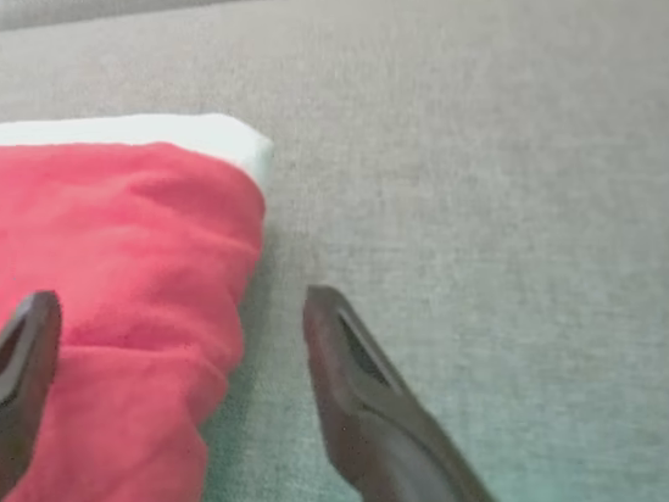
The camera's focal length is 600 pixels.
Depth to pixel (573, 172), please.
18.9 centimetres

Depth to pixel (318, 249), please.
17.2 centimetres

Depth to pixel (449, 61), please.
24.1 centimetres

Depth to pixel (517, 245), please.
17.0 centimetres

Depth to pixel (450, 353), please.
14.8 centimetres

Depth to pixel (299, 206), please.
18.5 centimetres

